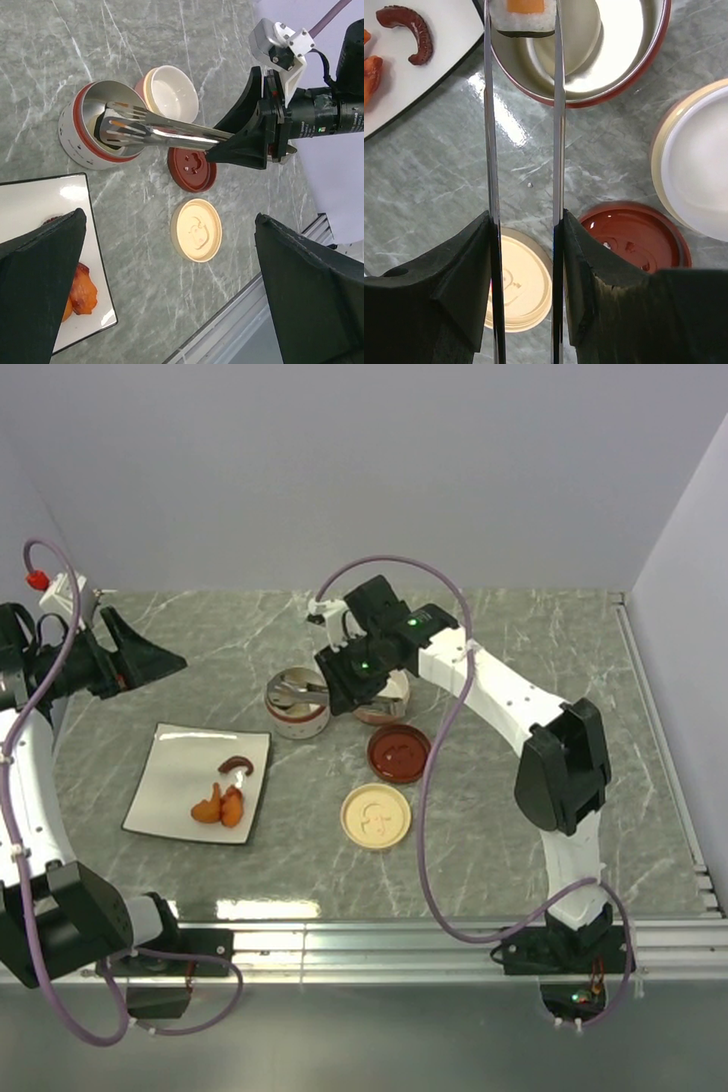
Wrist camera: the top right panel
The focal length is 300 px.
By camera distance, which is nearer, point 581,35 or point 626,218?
point 581,35

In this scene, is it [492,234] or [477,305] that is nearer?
[477,305]

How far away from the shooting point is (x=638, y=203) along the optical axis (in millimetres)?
276

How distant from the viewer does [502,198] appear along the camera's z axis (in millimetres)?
307

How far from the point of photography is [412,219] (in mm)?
341

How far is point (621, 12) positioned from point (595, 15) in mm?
19

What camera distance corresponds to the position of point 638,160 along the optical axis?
0.877ft

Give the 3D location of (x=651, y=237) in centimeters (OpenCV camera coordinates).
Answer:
(9.5, 5.0, 27.2)

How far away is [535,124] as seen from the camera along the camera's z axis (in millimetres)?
280

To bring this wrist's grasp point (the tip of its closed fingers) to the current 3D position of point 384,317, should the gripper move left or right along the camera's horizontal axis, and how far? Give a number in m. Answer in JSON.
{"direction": "left", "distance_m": 0.018}

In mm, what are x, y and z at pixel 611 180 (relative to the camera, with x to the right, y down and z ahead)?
(60, -2, 277)

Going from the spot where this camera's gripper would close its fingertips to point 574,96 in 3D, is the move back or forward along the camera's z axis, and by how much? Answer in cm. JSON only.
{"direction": "forward", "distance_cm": 8.2}

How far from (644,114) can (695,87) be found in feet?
0.142

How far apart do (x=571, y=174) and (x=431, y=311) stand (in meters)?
0.230

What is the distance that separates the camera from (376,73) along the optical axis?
27.6 centimetres

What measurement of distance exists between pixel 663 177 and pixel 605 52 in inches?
4.21

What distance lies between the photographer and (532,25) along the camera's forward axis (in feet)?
0.548

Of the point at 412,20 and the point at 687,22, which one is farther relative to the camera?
the point at 412,20

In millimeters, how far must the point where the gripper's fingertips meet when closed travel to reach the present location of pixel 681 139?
138

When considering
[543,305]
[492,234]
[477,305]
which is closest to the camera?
[477,305]

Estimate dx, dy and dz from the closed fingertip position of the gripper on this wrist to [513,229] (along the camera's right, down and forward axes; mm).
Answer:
(-25, 32, 164)

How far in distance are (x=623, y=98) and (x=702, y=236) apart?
5.63 inches

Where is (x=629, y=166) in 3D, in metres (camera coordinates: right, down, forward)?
(0.075, -0.013, 0.270)

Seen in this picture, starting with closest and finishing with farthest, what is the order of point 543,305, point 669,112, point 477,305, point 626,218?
1. point 477,305
2. point 669,112
3. point 626,218
4. point 543,305

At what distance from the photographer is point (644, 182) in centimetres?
27.1

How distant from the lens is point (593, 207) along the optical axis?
0.287 metres

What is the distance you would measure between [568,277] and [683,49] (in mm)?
217
